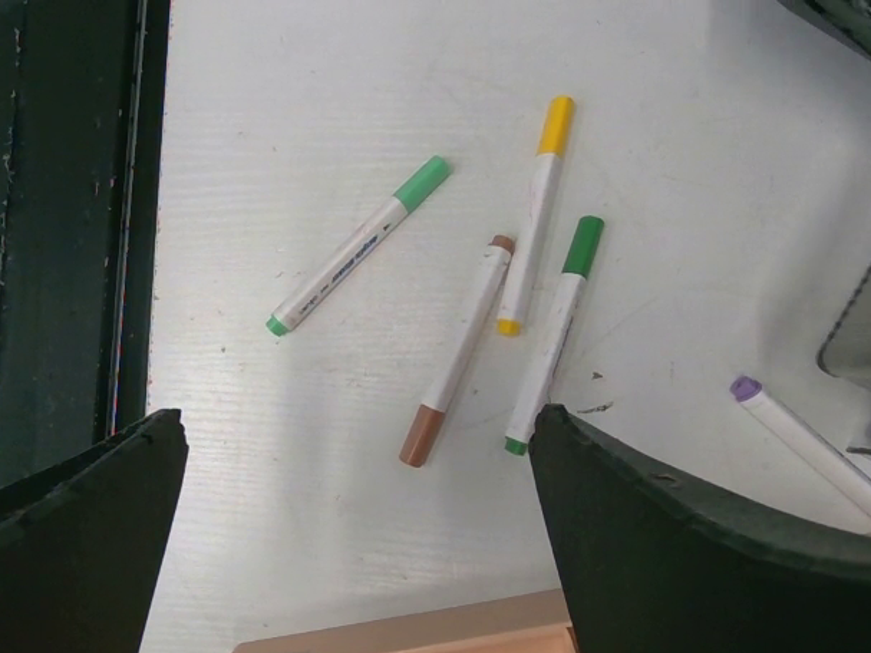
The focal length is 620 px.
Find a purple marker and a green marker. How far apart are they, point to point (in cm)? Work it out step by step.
Purple marker: pixel (824, 458), depth ≈ 29.3 cm
Green marker: pixel (431, 175), depth ≈ 31.6 cm
Difference in the image plane ≈ 23.3 cm
Depth difference = 31.6 - 29.3 = 2.3 cm
Total distance = √(difference in the image plane² + depth difference²) = √(23.3² + 2.3²) = 23.4 cm
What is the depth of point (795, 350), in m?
0.30
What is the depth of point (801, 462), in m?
0.30
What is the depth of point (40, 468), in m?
0.34
